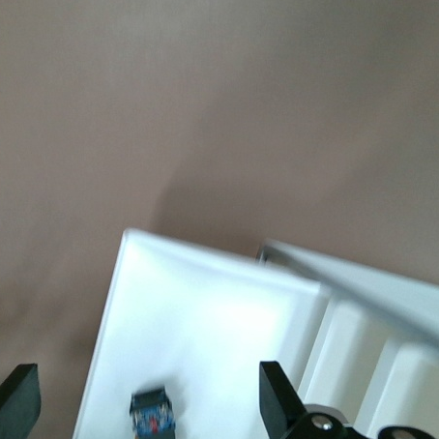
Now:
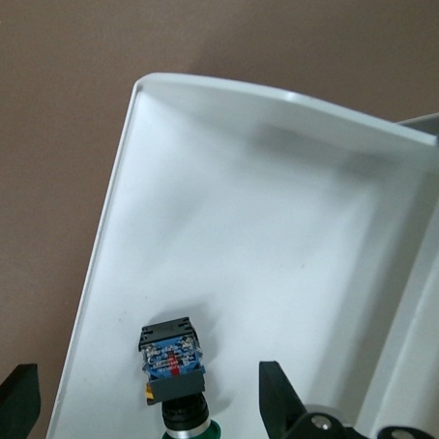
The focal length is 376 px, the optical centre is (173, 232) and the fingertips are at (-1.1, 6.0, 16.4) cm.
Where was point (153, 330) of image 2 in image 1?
[139, 398]
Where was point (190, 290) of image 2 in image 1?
[165, 367]
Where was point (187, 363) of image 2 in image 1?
[162, 424]
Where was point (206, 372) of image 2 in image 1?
[177, 427]
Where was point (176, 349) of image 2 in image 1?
[155, 415]
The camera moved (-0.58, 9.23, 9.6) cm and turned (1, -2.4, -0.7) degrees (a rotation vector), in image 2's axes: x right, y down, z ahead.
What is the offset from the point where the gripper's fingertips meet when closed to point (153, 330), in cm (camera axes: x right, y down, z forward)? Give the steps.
Match in image 1: (139, 398)
Lens distortion: small
Without the rotation = (139, 398) rotated by (-1, 2.4, 0.7) degrees = (153, 405)
Parallax in y = 405 − 330 = 75 px
Pixels from centre = 405 − 232 = 173 px
Depth = (focal length × move down − pixels from centre × move ahead) / parallax = (376 × 9.23 − 173 × 9.6) / 75 = (3470.48 − 1660.8) / 75 = 1809.68 / 75 = 24.1 cm
Right of the camera = (x − centre x) × depth / focal length = (153 − 173) × 24.1 / 376 = -1.3 cm
Down from the camera = (y − centre y) × depth / focal length = (330 − 232) × 24.1 / 376 = 6.3 cm
From the fingertips = (right, down, depth) − fingertips = (-1.3, 6.3, 24.1) − (-1.1, 6.0, 16.4) = (-0.2, 0.3, 7.7) cm
Is that point where the fingertips would close? no
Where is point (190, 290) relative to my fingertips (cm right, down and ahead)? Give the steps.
Match in image 1: (165, 367)
Lens distortion: small
Without the rotation = (165, 367) rotated by (-1, 2.4, 0.7) degrees = (179, 374)
Parallax in y = 374 − 290 = 84 px
Pixels from centre = 374 − 232 = 142 px
Depth = (focal length × move down − pixels from centre × move ahead) / parallax = (376 × 9.23 − 142 × 9.6) / 84 = (3470.48 − 1363.2) / 84 = 2107.28 / 84 = 25.1 cm
Right of the camera = (x − centre x) × depth / focal length = (190 − 173) × 25.1 / 376 = 1.1 cm
Down from the camera = (y − centre y) × depth / focal length = (290 − 232) × 25.1 / 376 = 3.9 cm
From the fingertips = (right, down, depth) − fingertips = (1.1, 3.9, 25.1) − (-1.1, 6.0, 16.4) = (2.2, -2.1, 8.7) cm
Is that point where the fingertips would close? no
